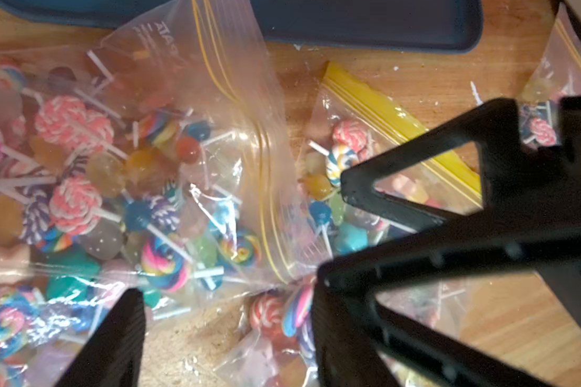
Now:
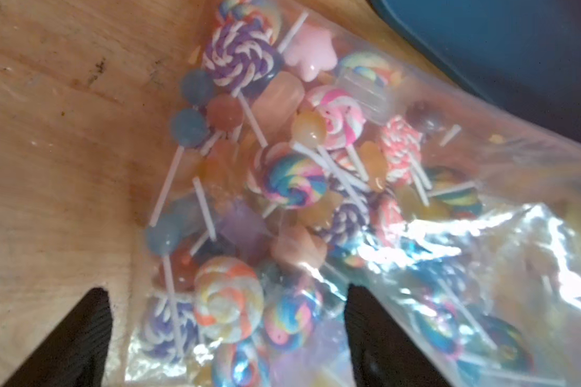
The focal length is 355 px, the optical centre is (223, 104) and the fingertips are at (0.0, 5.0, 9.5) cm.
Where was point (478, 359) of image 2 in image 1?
[219, 270]
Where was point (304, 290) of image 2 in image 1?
[1, 301]
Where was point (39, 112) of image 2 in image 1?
out of view
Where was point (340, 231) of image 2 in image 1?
[34, 230]
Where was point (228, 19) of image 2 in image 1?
out of view
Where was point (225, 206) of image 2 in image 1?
out of view
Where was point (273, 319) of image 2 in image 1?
out of view
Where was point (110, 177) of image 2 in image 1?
out of view
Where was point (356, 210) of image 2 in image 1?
[37, 206]
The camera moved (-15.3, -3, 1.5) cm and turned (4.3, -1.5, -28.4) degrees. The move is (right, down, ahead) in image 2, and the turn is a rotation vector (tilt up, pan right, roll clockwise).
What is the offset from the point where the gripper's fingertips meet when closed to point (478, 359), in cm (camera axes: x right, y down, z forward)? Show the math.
Same point in image 1: (219, 270)
Lens distortion: small
Corrected for the turn = (219, 270) rotated by (-4.3, 1.5, 28.4) degrees = (140, 281)
Parallax in x = 140 - 478 = -338 px
Pixels from centre = 140 - 223 = -83 px
Depth = (focal length · move right - pixels from centre · move ahead) / parallax = (355 · (-15.3) - (-83) · 1.5) / (-338) = (-5431.5 - (-124.5)) / (-338) = -5307 / (-338) = 15.7 cm
Right of the camera ≈ 11.3 cm
Down from the camera ≈ 10.6 cm
Offset = (right, down, depth) - fingertips = (11.3, 10.6, 15.7) - (0.0, 5.0, 9.5) = (11.3, 5.6, 6.2) cm
If I closed now, would that point be between the fingertips? no
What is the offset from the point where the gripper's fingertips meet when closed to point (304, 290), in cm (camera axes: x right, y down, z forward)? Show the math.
Same point in image 1: (1, 301)
Lens distortion: small
Corrected for the turn = (1, 301) rotated by (-4.3, 1.5, 28.4) degrees = (-67, 200)
Parallax in x = -67 - 304 = -371 px
Pixels from centre = -67 - 223 = -290 px
Depth = (focal length · move right - pixels from centre · move ahead) / parallax = (355 · (-15.3) - (-290) · 1.5) / (-371) = (-5431.5 - (-435)) / (-371) = -4996.5 / (-371) = 13.5 cm
Right of the camera ≈ 3.1 cm
Down from the camera ≈ 6.7 cm
Offset = (right, down, depth) - fingertips = (3.1, 6.7, 13.5) - (0.0, 5.0, 9.5) = (3.1, 1.7, 4.0) cm
If I closed now, would that point be between the fingertips? no
